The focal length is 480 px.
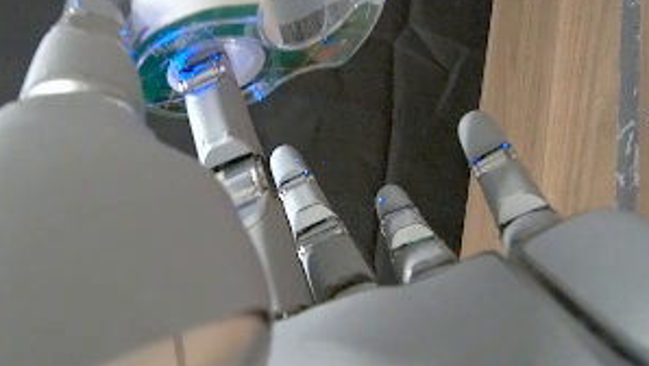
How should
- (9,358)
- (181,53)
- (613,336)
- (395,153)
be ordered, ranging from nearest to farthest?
1. (9,358)
2. (613,336)
3. (181,53)
4. (395,153)

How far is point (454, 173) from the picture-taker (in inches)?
23.26

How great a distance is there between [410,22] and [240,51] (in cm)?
55.4

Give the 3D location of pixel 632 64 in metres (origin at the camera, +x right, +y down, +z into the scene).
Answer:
(0.173, -0.063, 0.291)

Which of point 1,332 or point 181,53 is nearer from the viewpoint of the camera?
point 1,332

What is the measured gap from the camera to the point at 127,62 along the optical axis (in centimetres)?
9.2

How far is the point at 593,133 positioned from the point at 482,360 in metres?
0.299

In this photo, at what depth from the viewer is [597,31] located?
33.8cm

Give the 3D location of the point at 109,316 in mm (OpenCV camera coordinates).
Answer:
(-20, 11, 43)

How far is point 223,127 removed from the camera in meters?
0.125

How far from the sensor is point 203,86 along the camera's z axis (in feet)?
0.421

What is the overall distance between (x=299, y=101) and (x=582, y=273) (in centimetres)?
54.1

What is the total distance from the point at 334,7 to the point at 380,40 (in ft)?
1.695

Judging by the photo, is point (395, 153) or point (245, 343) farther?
point (395, 153)

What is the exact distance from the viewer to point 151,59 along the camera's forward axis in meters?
0.122

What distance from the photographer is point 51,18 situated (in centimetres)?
59.9

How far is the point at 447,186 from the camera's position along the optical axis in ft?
1.921
